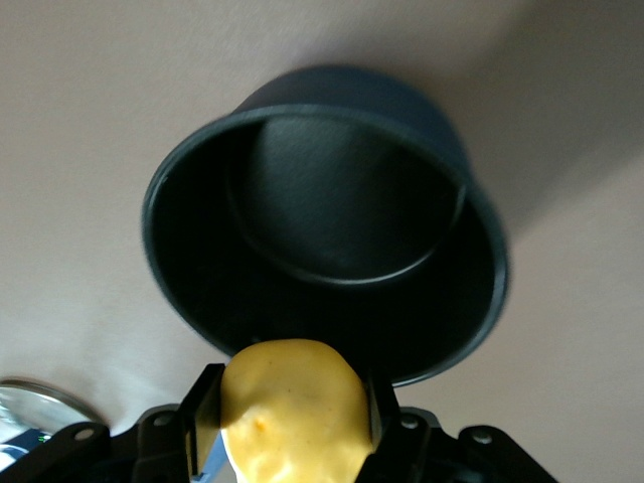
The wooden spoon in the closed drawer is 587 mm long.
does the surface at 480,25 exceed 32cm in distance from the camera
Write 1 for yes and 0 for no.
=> 0
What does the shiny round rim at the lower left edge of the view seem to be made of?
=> Metal
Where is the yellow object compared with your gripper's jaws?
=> Between the two jaws
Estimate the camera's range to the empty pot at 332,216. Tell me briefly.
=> Roughly 23.2cm from the viewpoint.
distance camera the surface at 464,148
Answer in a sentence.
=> The surface at 464,148 sits about 21.8cm away.
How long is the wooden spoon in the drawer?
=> 587 mm
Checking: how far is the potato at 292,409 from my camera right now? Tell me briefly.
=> Roughly 13.0cm.
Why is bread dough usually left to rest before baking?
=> So that it can rise
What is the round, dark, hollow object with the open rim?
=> It looks like an empty pot.
